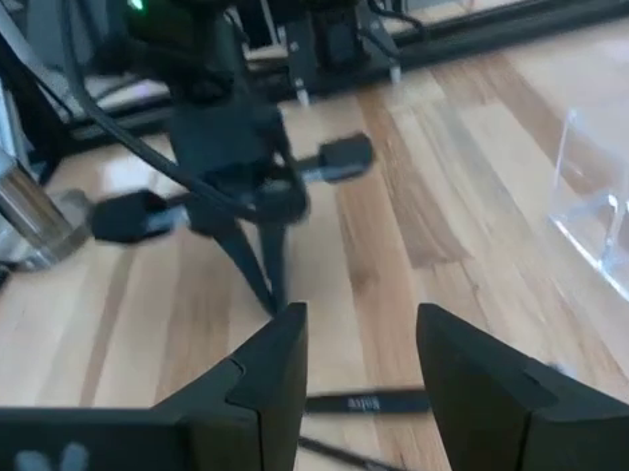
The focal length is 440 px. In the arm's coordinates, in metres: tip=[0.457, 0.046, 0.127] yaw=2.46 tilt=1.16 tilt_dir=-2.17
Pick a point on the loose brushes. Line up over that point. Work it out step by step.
Loose brushes: pixel (371, 402)
Spot straight below the gripper: below the image
Gap right in the image: about -0.009 m
Gap up in the image: about 0.041 m
Image right, in the arm's axes = (cos(yaw), sin(yaw)) = (cos(2.46), sin(2.46)) = (-0.777, 0.630)
Image up, in the arm's axes = (-sin(yaw), cos(yaw)) = (-0.630, -0.777)
Move = gap right * image right + gap up * image up = -0.009 * (-0.777, 0.630) + 0.041 * (-0.630, -0.777) = (-0.019, -0.038) m
Target = tip + move = (0.457, 0.046) + (-0.019, -0.038) = (0.438, 0.008) m
Length of the move = sqrt((-0.019)^2 + (-0.038)^2) = 0.042 m
Lined up to begin with (within 0.02 m)? 0.042 >= 0.02, so no
